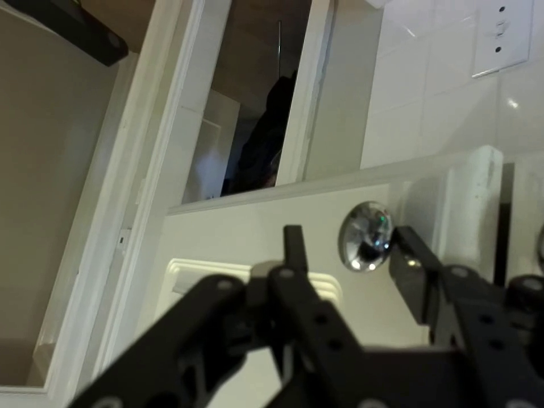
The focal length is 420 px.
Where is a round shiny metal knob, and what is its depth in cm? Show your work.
Position in the image: (367, 228)
Opposite edges: (358, 271), (371, 202)
Apparent span = sqrt((371 - 358)**2 + (271 - 202)**2) = 70 px
True span ~ 3.1 cm
Depth = focal length * true span / apparent span = 420 * 3.1 / 70 = 18.6 cm
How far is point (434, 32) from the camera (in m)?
0.654
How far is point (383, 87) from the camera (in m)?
0.715
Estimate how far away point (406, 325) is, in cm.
17.0
